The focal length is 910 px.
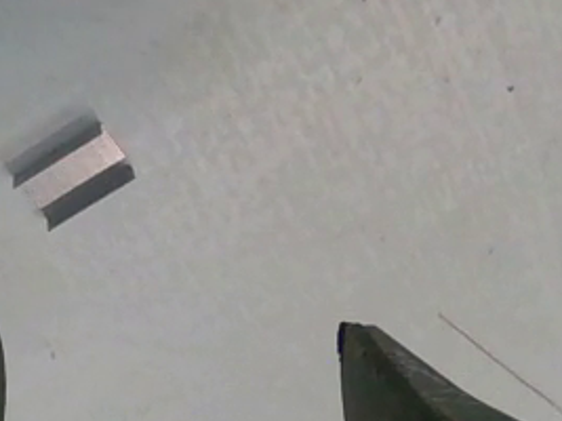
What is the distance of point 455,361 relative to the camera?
241 millimetres

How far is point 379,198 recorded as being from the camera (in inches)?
8.34

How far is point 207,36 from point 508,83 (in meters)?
0.069

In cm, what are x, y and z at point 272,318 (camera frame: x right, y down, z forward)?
(-0.3, 2.6, 22.0)

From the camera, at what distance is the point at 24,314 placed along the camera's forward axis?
0.202 meters

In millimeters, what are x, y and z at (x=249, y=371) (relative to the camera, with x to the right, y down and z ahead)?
(-8, 40, 226)

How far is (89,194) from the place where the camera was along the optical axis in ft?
0.631

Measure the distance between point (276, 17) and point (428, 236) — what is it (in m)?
0.067

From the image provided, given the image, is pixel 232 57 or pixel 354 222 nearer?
pixel 232 57

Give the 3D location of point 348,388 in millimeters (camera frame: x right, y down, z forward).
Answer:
(10, 28, 143)

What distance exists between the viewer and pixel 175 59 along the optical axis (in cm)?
18.4

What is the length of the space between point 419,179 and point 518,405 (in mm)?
81

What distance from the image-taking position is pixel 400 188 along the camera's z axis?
212 millimetres

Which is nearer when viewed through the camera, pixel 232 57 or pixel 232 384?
pixel 232 57

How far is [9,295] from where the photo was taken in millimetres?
199

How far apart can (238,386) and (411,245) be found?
0.055 metres

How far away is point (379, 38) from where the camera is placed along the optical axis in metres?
0.193

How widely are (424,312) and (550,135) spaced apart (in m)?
0.052

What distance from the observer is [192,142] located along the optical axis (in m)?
0.193

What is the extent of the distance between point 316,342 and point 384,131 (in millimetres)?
57
